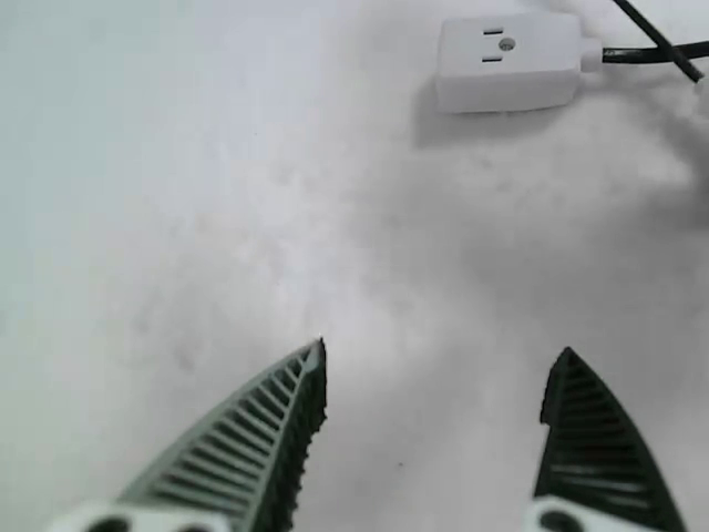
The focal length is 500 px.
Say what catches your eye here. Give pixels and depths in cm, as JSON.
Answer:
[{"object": "white outlet socket", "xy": [510, 61], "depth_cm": 17.5}]

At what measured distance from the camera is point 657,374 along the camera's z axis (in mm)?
148

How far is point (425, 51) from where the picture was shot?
0.21m

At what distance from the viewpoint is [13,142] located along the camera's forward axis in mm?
279

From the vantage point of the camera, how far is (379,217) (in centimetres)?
19.4

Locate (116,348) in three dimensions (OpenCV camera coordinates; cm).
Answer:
(-10.0, 3.4, 21.0)

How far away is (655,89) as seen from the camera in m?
0.18

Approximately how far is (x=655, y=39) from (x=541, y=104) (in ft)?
0.14

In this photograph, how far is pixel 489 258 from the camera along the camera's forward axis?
6.90 inches

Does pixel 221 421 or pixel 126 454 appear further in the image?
pixel 126 454

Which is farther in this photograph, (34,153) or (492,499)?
(34,153)

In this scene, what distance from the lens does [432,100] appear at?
0.20 m

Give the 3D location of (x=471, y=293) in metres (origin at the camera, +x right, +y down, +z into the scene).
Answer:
(0.040, 0.009, 0.173)

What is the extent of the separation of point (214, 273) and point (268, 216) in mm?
33

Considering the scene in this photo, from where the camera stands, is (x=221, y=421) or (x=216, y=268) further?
(x=216, y=268)

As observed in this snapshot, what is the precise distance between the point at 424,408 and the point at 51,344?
167 mm

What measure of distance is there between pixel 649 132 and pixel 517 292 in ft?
0.24

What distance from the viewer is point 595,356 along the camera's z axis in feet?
0.51
